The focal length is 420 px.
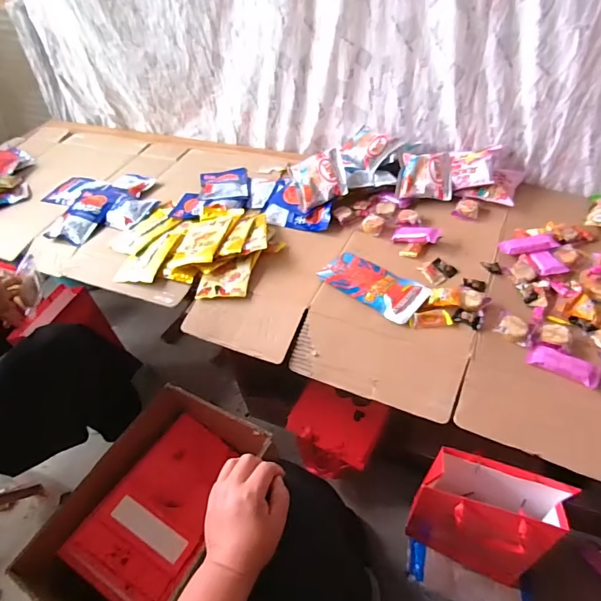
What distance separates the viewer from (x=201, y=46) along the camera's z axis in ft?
3.501

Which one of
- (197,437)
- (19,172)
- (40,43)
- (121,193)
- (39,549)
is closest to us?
(39,549)

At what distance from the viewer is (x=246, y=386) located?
3.462ft

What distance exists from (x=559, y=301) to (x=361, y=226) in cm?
39.0

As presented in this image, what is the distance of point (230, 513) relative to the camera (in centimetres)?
48.7

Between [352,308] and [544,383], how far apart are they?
1.042ft

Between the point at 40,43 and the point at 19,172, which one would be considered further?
the point at 40,43

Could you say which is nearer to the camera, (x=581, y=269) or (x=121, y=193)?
(x=581, y=269)

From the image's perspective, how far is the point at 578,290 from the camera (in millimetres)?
721

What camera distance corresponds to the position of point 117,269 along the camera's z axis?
89.9 centimetres

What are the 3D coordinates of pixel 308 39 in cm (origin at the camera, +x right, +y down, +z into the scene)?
(1.9, -58.8, 95.3)

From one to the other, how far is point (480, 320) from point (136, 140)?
1140 millimetres

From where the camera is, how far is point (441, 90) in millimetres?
901

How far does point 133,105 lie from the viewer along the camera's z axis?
1.275 metres

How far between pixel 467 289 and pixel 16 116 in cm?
176.9

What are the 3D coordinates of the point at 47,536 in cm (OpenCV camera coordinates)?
(-44.4, 41.3, 74.1)

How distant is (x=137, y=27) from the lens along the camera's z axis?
1086 millimetres

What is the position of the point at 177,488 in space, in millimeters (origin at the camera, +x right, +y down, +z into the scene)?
(-256, 392, 882)

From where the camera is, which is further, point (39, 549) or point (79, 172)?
point (79, 172)

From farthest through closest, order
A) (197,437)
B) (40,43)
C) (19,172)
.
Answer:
(40,43) → (19,172) → (197,437)

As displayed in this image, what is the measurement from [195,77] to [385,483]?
113.5 cm

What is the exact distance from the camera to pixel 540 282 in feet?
2.436

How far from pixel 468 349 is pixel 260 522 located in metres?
0.410
